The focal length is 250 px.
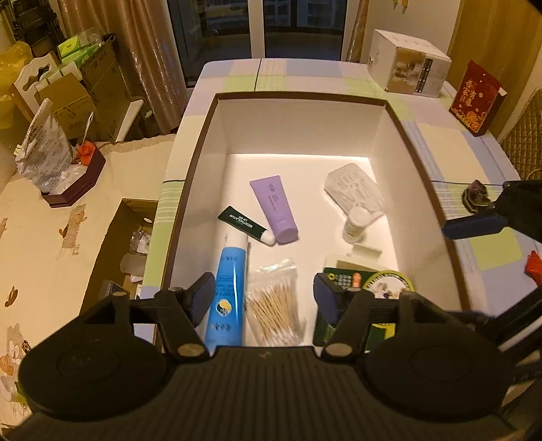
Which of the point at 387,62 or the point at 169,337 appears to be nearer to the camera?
the point at 169,337

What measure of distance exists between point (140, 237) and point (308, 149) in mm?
451

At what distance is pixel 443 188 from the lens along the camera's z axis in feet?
1.093

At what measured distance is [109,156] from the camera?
750 millimetres

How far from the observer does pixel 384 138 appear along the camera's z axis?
293 mm

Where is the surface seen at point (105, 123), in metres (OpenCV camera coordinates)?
(-0.623, -0.377, 0.736)

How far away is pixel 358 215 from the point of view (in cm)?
26.4

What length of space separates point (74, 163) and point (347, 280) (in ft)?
2.923

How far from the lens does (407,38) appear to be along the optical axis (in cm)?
40.5

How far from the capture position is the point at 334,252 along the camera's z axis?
0.274 meters

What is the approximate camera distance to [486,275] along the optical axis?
25.9 cm

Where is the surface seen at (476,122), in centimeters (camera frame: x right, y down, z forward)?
(46.2, -23.3, 39.9)

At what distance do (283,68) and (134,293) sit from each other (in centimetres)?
61.5

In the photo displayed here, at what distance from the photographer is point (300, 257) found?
26.8cm

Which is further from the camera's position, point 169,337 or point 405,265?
point 405,265

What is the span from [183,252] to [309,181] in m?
0.193

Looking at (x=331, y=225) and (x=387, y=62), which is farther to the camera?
(x=387, y=62)
